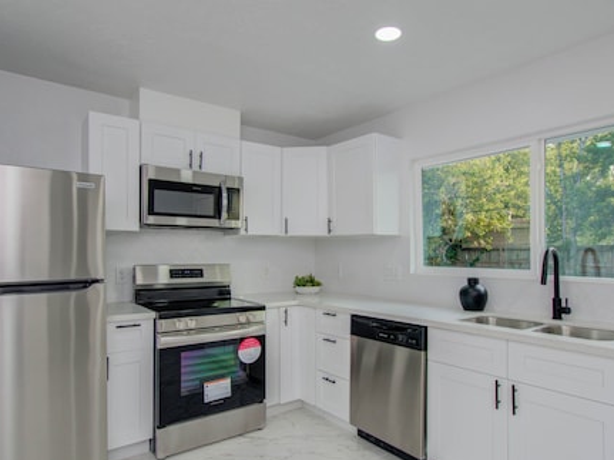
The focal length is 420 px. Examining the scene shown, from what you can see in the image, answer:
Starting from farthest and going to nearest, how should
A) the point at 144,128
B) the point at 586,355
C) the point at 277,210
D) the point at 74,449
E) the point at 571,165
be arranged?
the point at 277,210
the point at 144,128
the point at 571,165
the point at 74,449
the point at 586,355

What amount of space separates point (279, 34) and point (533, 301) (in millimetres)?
2195

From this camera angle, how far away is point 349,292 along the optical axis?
3995mm

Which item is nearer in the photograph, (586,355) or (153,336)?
(586,355)

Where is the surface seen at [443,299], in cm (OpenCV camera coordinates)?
(102, 53, 313)

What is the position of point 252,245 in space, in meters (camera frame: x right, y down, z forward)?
(-0.51, 0.15, 3.98)

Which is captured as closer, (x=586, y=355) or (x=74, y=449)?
(x=586, y=355)

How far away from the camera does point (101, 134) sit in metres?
2.90

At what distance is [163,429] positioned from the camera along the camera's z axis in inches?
104

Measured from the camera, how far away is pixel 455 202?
3236 mm

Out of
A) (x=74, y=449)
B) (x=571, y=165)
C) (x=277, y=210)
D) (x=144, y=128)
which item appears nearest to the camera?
(x=74, y=449)

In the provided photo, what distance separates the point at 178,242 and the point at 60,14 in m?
1.77

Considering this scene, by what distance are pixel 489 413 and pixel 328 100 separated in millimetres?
2462

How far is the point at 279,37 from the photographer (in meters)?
2.43

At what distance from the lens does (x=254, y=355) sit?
120 inches

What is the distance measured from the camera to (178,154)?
10.5 ft

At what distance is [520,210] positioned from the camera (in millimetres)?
2837

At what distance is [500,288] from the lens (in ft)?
9.18

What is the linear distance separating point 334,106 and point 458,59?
3.69 feet

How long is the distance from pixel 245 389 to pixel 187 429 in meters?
0.46

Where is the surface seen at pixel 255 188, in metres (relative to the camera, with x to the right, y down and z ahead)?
(-0.43, -0.34, 3.62)

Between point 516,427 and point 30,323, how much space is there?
2428 millimetres

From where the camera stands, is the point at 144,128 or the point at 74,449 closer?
the point at 74,449
